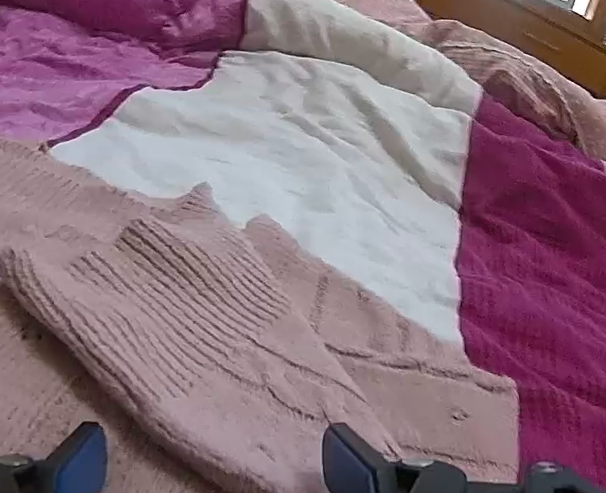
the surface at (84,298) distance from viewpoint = 190 millimeters
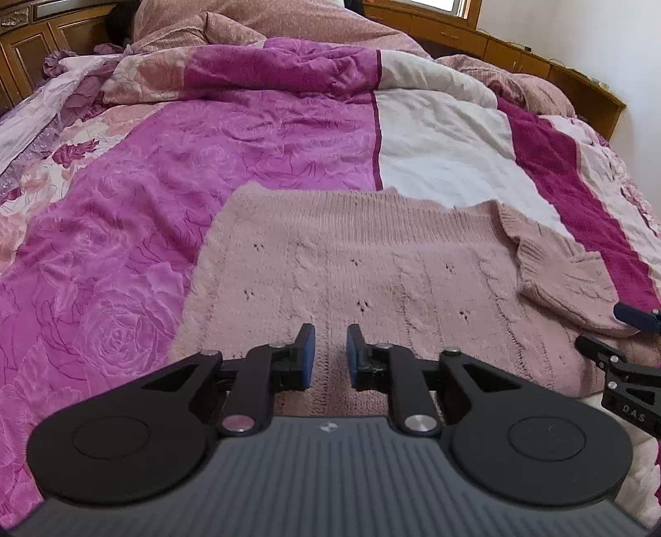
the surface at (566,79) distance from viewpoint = 1448 millimeters
